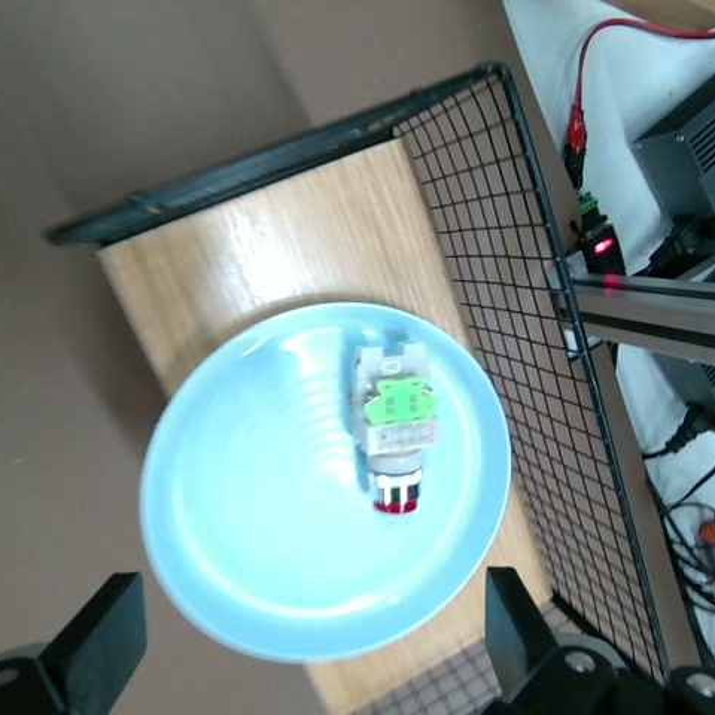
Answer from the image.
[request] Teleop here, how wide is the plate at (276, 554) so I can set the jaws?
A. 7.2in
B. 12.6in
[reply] A.
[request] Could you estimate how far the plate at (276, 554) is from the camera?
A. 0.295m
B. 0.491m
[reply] A.
